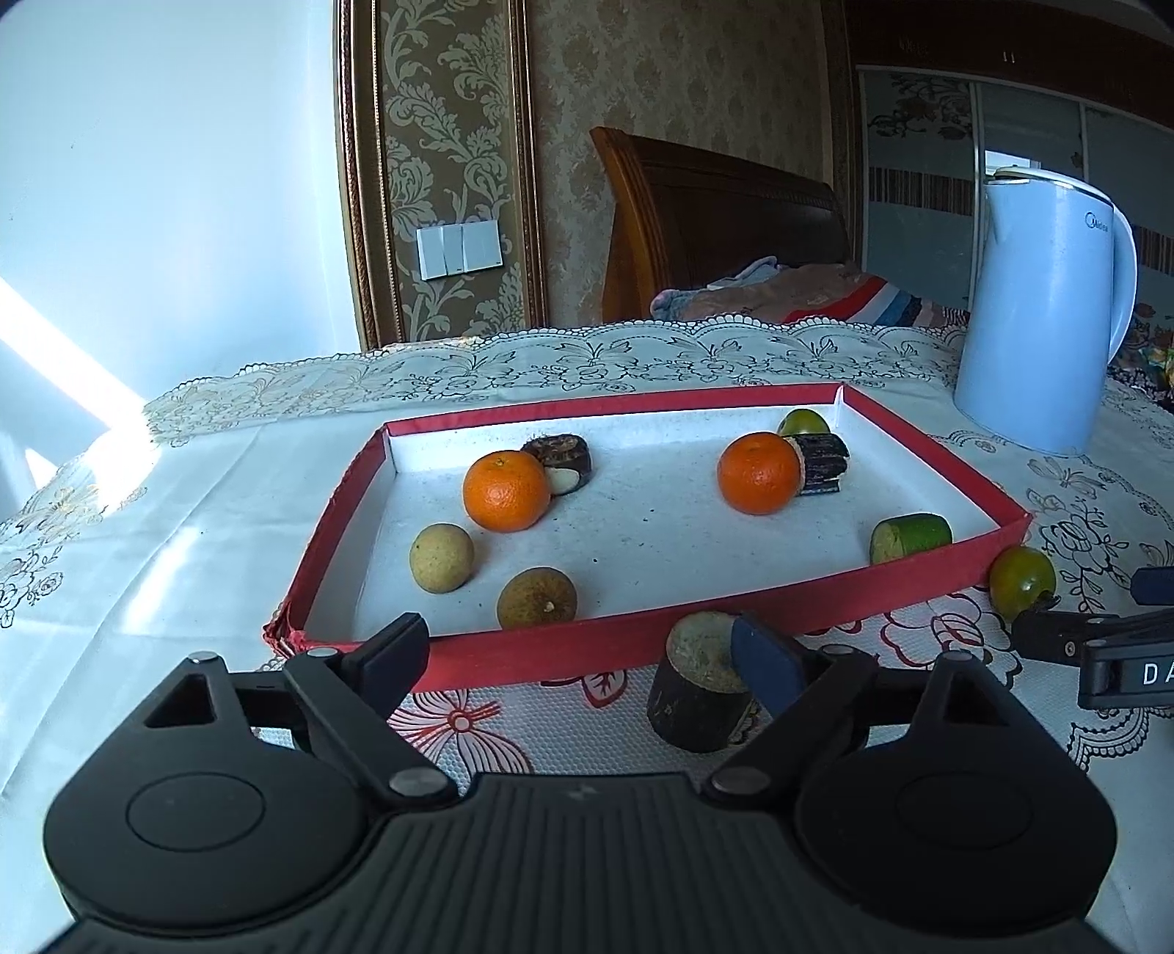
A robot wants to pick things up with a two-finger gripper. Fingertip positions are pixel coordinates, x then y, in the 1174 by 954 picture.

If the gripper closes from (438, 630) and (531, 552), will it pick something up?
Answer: No

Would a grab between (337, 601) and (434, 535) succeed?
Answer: No

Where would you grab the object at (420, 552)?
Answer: [[406, 608], [480, 542]]

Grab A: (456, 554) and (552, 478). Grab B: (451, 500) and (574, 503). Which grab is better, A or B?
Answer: B

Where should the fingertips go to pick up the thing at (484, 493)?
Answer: [[431, 517], [588, 508]]

